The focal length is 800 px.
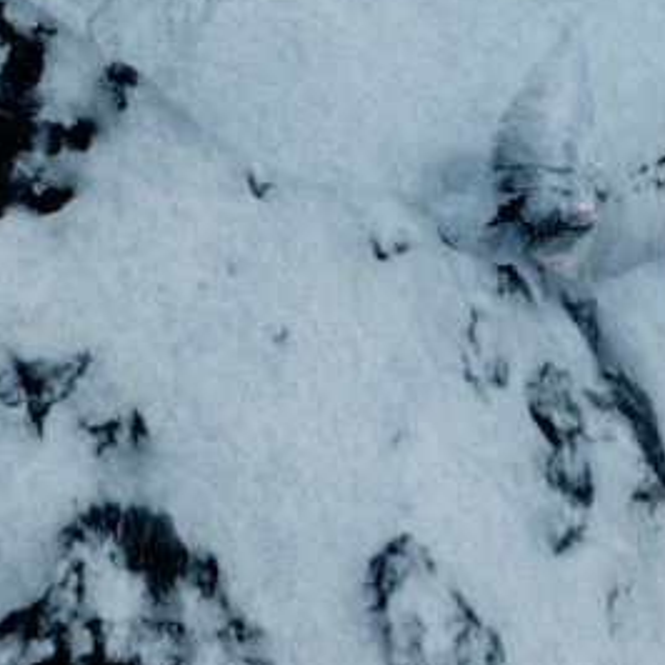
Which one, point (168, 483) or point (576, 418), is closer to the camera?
point (168, 483)

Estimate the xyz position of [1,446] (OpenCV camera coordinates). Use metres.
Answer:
(-1.85, 0.60, 4.51)

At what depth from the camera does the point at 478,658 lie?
20.7ft

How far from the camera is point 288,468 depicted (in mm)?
5790

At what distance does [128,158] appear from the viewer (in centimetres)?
549

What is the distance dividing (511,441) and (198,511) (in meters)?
2.92

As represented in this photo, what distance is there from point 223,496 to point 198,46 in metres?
3.29

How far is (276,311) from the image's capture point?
6050mm

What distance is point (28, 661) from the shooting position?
4.35 m

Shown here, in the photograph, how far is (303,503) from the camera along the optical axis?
578cm

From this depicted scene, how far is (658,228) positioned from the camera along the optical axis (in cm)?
969

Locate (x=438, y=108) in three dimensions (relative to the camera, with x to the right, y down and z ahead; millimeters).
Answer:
(978, -2095, 7263)

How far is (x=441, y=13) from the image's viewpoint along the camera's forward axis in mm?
7252

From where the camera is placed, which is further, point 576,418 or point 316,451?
point 576,418

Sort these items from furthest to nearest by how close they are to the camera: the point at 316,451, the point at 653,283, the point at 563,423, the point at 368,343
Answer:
1. the point at 653,283
2. the point at 563,423
3. the point at 368,343
4. the point at 316,451

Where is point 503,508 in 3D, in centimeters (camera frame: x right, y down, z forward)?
(130, 128, 684)

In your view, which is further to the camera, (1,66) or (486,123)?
(486,123)

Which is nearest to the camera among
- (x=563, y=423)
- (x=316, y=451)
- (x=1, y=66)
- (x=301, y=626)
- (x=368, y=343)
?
(x=1, y=66)

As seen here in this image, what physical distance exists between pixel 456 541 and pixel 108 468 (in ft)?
9.18

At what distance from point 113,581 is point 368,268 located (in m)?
3.11

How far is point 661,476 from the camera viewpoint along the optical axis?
821 cm

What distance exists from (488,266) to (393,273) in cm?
115

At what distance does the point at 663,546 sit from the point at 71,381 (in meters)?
5.63
